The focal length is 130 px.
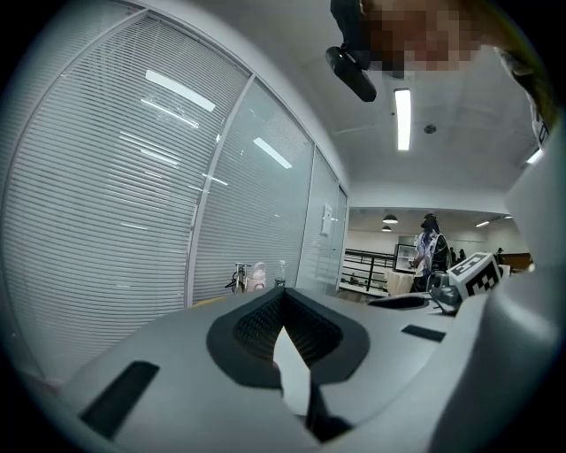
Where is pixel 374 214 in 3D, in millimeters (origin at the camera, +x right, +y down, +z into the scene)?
(3683, -406, 4756)

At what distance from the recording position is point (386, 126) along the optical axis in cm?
193.7

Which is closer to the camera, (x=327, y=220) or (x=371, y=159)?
(x=327, y=220)

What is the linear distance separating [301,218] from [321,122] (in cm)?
161.9

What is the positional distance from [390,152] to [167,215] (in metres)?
4.186

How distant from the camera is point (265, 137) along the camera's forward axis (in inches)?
35.95

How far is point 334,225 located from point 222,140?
2.107 metres

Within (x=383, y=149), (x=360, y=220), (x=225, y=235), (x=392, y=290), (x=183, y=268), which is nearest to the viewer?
(x=183, y=268)

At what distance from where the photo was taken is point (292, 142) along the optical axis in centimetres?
117.1

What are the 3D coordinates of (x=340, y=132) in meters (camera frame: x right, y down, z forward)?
(0.993, -1.617, 1.952)

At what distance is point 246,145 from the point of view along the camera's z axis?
0.793m

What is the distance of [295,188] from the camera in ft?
4.119

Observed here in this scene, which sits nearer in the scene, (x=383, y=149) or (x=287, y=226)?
(x=287, y=226)

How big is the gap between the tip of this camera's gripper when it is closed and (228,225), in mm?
727

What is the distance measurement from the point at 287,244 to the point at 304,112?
1584 millimetres

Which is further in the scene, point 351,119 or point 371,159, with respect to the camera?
point 371,159

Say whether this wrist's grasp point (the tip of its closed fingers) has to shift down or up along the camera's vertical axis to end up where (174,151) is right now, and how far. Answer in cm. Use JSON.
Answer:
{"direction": "up", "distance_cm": 39.9}

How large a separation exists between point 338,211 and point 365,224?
3.862 m

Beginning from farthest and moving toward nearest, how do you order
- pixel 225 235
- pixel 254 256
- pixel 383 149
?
pixel 383 149
pixel 254 256
pixel 225 235

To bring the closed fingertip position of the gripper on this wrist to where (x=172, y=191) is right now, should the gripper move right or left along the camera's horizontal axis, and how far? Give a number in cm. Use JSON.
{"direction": "left", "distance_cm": 52.4}

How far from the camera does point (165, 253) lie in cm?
49.7

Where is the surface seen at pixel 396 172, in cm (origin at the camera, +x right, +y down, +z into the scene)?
(282.2, -131.0, 259.6)

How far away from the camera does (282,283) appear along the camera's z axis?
71.3 centimetres

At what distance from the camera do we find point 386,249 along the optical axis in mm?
5024

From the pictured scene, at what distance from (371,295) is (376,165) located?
10.468 ft

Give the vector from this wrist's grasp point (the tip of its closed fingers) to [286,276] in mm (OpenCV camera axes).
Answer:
(28, 446, 1120)

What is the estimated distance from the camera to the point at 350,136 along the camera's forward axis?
247.6cm
